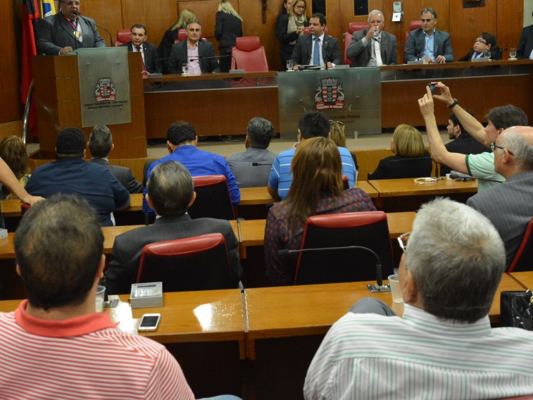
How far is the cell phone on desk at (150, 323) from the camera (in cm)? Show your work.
Endpoints: (139, 322), (159, 322)
Physical span ≈ 6.3 cm
Apparent span = 159 − 139 = 20 px
Focal length ≈ 690 px
Depth = focal length × physical span ÷ apparent span = 690 × 6.3 ÷ 20 = 217.3 cm
